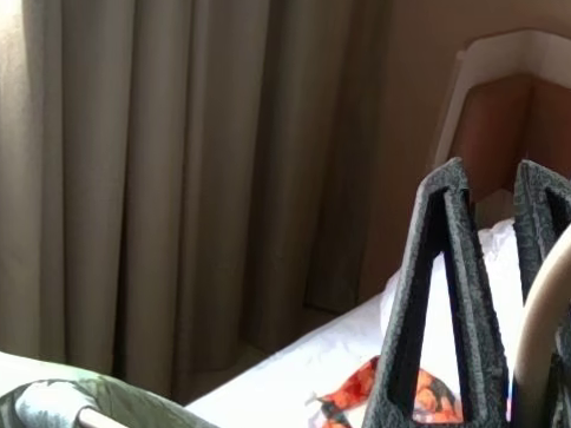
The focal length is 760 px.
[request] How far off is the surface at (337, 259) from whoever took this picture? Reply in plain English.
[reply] The surface at (337, 259) lies at roughly 237 cm from the camera.
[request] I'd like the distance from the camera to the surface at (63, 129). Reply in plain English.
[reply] The surface at (63, 129) sits 179 cm from the camera.
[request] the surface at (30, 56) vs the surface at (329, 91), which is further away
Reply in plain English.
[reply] Of the pair the surface at (30, 56) and the surface at (329, 91), the one farther out is the surface at (329, 91).
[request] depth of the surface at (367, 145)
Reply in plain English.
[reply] The range from the camera to the surface at (367, 145) is 227 cm.
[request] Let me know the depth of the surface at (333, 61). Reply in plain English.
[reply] Looking through the camera, the surface at (333, 61) is about 217 cm away.
